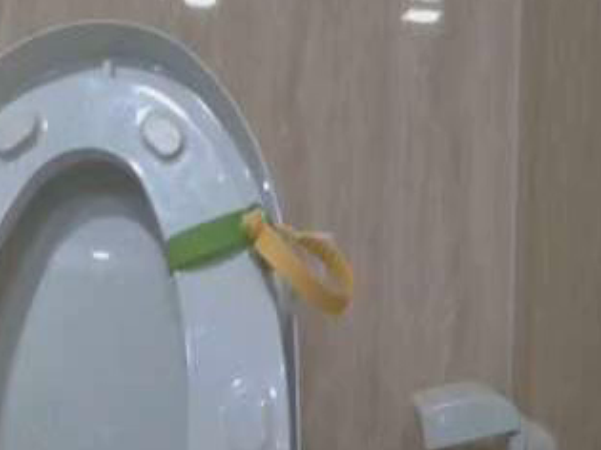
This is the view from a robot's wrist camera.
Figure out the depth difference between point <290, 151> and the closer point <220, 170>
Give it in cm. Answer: 28.8 cm
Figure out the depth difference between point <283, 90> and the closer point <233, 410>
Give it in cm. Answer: 37.2 cm
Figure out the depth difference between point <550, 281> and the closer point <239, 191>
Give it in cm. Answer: 21.8 cm
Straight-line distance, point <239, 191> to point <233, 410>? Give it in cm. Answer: 14.3 cm
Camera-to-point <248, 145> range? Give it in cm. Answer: 55.7 cm
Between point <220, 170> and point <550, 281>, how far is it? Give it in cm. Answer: 44.4 cm
